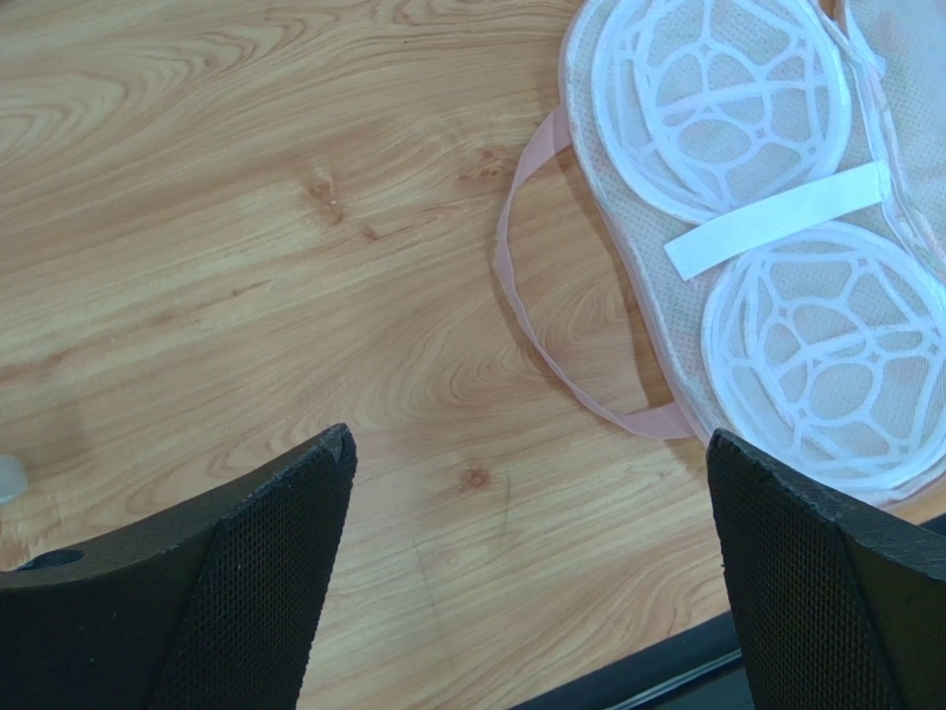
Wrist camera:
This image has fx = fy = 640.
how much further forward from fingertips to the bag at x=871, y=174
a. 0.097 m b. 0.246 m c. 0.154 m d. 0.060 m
b. 0.246 m
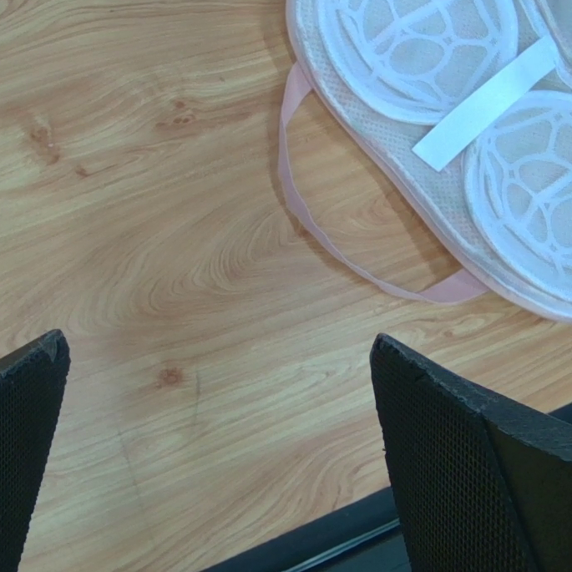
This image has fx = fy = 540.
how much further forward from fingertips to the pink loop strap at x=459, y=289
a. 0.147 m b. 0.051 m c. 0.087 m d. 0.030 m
a. 0.147 m
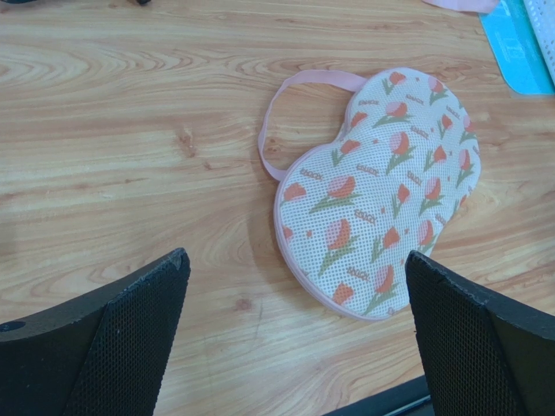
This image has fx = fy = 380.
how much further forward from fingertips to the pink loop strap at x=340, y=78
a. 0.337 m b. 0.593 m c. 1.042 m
a. 0.337 m
